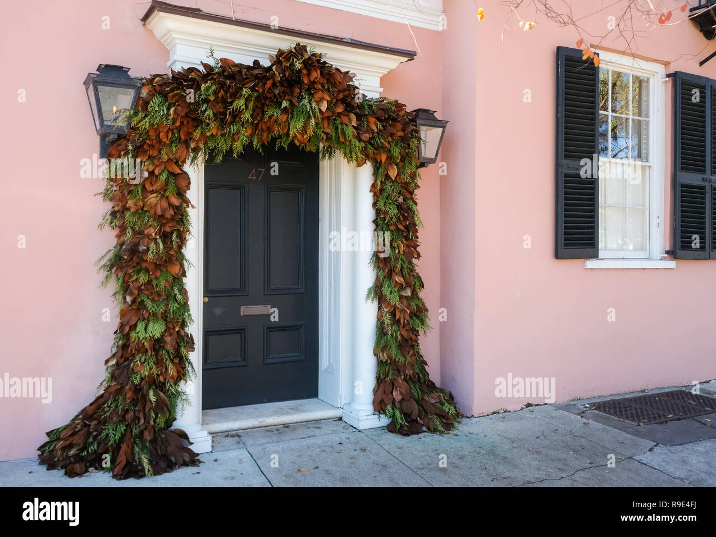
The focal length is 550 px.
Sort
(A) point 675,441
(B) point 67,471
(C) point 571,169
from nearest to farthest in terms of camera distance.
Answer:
(B) point 67,471, (A) point 675,441, (C) point 571,169

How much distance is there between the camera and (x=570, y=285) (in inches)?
211

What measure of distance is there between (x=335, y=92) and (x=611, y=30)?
3.31m

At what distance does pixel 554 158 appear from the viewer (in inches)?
208

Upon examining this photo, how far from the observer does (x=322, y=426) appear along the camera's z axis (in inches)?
178

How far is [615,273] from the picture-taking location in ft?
18.4

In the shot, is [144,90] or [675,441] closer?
[144,90]

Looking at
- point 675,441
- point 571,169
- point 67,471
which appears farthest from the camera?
point 571,169

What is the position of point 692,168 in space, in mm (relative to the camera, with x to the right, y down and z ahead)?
(3669, -1094, 6041)

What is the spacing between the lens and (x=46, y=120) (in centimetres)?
373

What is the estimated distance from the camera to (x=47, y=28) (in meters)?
3.74

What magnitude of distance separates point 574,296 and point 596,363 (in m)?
0.75

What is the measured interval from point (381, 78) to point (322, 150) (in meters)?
1.00

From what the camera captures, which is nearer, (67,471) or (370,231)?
(67,471)

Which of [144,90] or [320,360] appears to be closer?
[144,90]

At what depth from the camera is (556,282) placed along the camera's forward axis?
528 centimetres

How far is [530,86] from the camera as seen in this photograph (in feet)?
16.9

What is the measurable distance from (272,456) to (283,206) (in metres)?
2.10

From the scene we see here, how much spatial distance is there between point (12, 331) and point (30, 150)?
1210 mm

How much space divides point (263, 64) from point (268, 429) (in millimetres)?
2846

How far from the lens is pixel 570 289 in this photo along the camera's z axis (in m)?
5.35

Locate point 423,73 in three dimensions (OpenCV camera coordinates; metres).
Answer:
(0.61, -1.84, 5.19)

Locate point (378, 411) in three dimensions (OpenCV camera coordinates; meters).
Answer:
(0.17, 1.19, 4.59)
